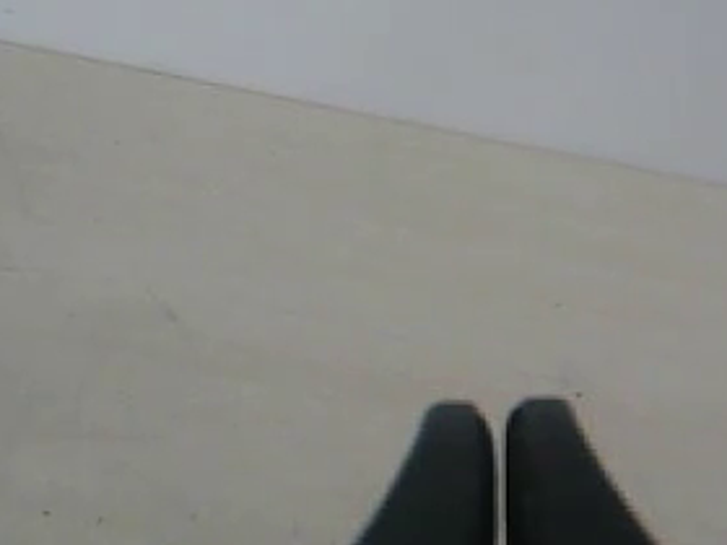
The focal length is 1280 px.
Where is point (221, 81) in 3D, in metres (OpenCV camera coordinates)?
(-0.076, -0.103, 0.693)

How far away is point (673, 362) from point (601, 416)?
6.1cm

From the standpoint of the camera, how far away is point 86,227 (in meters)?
0.548

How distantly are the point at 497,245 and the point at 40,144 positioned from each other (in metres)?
0.213

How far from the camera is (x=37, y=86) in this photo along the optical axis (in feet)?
2.125

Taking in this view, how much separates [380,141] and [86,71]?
0.506 feet

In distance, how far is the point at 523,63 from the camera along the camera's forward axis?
2.214ft

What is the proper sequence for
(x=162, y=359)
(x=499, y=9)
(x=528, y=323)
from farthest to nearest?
1. (x=499, y=9)
2. (x=528, y=323)
3. (x=162, y=359)

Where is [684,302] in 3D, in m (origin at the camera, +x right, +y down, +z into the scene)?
(0.150, 0.015, 0.594)

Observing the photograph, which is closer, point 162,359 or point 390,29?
point 162,359

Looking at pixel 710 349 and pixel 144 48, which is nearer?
pixel 710 349

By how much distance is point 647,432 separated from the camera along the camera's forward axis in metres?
0.502

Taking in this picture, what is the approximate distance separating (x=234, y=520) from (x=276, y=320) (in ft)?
0.371

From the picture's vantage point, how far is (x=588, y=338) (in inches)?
21.67

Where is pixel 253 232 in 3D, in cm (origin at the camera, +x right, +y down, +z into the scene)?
(-4.8, -1.8, 57.1)

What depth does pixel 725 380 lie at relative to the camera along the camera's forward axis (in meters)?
0.544

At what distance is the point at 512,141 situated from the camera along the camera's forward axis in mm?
703

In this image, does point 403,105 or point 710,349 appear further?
point 403,105

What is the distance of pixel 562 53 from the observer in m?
0.670

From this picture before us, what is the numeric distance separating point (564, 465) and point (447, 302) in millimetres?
451

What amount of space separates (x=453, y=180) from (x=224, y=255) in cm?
15.3

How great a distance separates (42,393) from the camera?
1.490 feet

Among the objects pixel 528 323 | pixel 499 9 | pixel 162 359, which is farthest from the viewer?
pixel 499 9
